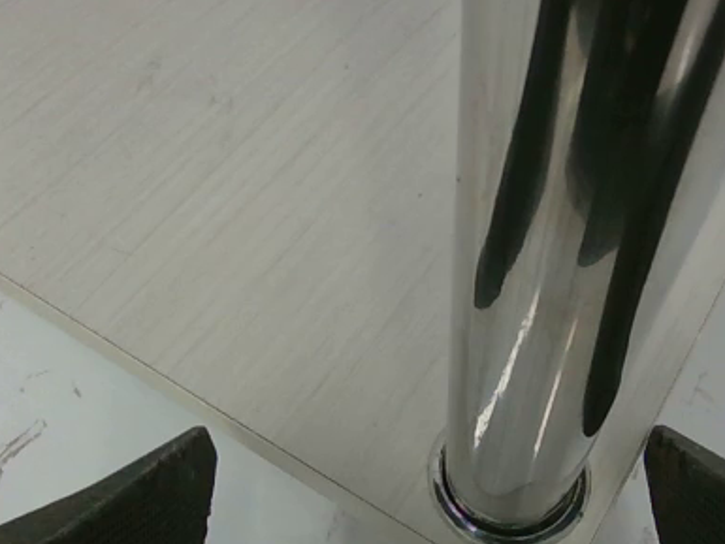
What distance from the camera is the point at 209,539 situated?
202 millimetres

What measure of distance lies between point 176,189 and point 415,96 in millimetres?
67

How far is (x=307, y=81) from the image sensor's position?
0.21 metres

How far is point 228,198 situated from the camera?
0.611 ft

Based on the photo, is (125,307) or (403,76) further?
(403,76)

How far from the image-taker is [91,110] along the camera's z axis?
0.21 metres

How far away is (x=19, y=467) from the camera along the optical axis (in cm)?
22.0

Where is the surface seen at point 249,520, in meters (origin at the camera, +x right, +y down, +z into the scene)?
(-0.032, 0.070, 0.205)

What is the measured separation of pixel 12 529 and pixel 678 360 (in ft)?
0.42

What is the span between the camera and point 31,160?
7.84 inches

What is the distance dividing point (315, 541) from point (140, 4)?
6.57 inches

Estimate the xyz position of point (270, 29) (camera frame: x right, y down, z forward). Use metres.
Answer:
(-0.026, -0.070, 0.225)

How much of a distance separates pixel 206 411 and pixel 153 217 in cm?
5.4

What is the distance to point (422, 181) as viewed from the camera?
186 mm

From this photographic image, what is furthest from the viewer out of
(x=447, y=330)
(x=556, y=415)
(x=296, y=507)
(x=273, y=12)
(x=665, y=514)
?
(x=273, y=12)

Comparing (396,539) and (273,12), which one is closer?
(396,539)

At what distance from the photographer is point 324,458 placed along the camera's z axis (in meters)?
0.14

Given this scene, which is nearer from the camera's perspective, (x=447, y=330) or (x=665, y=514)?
(x=665, y=514)

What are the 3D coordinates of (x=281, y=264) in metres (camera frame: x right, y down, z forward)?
(-0.018, -0.001, 0.173)

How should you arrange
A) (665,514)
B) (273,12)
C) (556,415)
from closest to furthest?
(556,415) → (665,514) → (273,12)

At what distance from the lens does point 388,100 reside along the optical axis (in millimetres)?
204

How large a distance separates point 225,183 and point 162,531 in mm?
94

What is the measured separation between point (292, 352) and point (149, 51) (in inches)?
4.36
